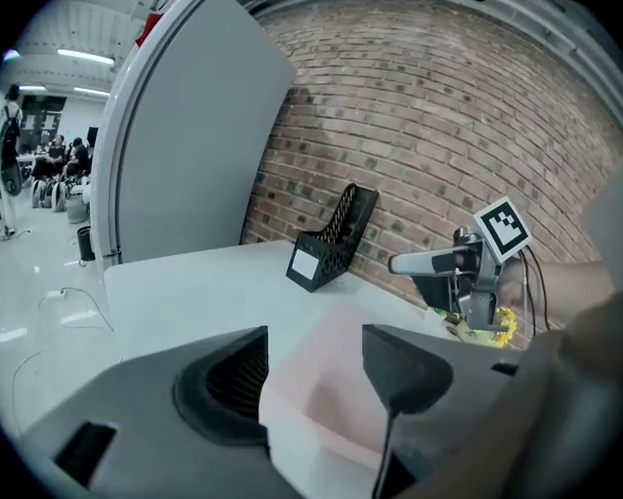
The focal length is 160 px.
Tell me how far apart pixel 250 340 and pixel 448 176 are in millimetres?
655

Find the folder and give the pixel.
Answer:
(322, 400)

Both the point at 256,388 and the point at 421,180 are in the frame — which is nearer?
the point at 256,388

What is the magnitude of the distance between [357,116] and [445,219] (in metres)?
0.491

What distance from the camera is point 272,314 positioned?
0.889ft

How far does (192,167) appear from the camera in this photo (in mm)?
393

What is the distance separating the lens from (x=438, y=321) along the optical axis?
380mm

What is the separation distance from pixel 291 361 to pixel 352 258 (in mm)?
436

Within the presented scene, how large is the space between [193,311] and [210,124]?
519 millimetres

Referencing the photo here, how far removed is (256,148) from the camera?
0.562m

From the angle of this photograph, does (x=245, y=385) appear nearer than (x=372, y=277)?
Yes

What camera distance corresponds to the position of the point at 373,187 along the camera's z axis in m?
0.519

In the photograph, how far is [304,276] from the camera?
37.7 centimetres

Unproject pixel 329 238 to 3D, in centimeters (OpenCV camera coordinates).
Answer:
(6.1, -3.7, 52.4)

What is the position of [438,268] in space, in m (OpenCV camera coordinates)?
(0.146, 0.021, 0.153)

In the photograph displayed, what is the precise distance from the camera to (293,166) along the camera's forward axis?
0.633 m

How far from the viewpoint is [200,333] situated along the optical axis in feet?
0.587

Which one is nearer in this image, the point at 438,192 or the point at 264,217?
the point at 438,192
